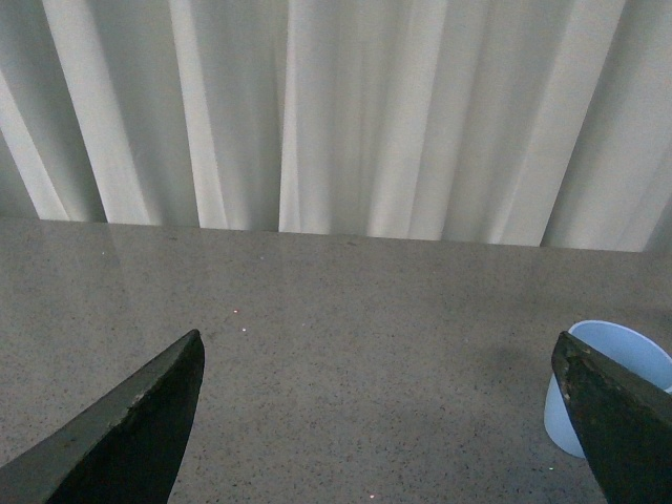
1. I need the offset from my fingertips to the cup along my own left/right, up/down and forward/back axes. Answer in metres.
0.239 m to the right, 0.173 m down, 0.192 m forward
